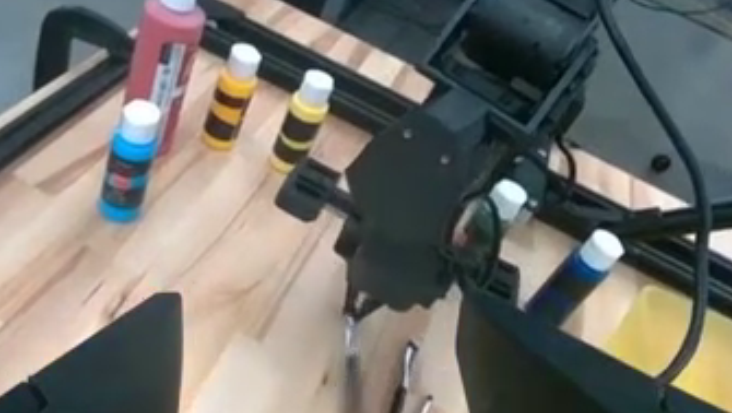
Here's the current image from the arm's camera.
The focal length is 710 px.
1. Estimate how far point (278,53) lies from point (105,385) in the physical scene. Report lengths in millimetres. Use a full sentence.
The real-world distance between point (105,385) and point (278,53) is approximately 755 millimetres.
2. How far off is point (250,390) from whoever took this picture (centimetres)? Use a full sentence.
From where the picture was taken, point (250,390) is about 48.0 centimetres away.
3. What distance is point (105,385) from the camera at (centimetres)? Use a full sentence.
Point (105,385) appears at a camera distance of 7.0 centimetres.
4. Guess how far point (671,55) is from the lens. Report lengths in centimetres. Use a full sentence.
From where the picture was taken, point (671,55) is about 369.2 centimetres away.
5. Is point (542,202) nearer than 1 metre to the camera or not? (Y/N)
Y
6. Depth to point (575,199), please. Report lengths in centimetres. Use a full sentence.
The distance between the lens and point (575,199) is 79.5 centimetres.
